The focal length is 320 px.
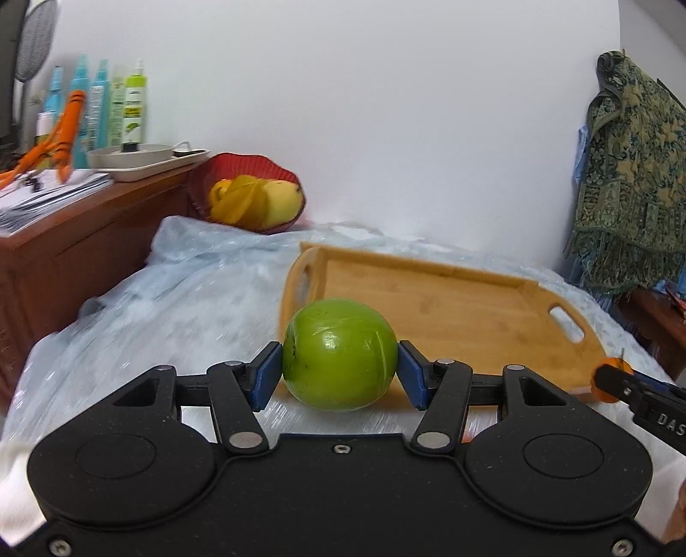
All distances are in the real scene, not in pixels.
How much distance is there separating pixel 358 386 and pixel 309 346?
2.6 centimetres

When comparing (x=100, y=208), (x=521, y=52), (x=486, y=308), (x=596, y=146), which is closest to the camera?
(x=100, y=208)

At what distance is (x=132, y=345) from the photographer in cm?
24.8

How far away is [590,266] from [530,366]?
0.500 metres

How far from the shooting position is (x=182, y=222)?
399 millimetres

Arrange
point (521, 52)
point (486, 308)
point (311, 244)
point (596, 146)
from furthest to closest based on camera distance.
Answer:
point (596, 146) → point (521, 52) → point (311, 244) → point (486, 308)

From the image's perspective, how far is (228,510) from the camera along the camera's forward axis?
0.040m

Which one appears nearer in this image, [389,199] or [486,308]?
[486,308]

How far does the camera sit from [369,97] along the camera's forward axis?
0.613 meters

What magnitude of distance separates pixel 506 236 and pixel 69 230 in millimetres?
868

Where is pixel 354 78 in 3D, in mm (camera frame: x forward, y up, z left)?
(595, 408, -29)

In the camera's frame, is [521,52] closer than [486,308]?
No

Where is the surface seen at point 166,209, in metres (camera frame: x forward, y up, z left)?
(0.464, 0.099, 0.287)

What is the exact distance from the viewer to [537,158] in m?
0.653

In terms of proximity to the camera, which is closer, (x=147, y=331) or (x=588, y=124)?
(x=147, y=331)

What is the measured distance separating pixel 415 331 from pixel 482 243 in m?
0.531

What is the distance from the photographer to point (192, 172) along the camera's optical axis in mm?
517

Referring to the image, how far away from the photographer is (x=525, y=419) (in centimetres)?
6.0

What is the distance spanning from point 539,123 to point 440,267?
0.523m

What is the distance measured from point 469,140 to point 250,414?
73.4cm

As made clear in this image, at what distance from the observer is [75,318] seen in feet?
0.890

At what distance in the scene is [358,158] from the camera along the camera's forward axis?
67.2 centimetres

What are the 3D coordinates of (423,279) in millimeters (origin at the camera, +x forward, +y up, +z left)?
(431, -13, -113)
